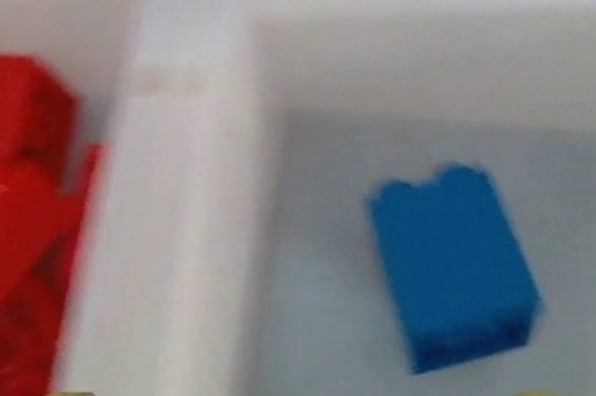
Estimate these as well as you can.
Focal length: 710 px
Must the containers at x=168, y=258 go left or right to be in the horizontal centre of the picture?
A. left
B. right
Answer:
B
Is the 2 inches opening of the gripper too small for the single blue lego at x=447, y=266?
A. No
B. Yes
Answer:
A
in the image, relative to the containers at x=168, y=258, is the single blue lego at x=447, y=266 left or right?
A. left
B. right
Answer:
B
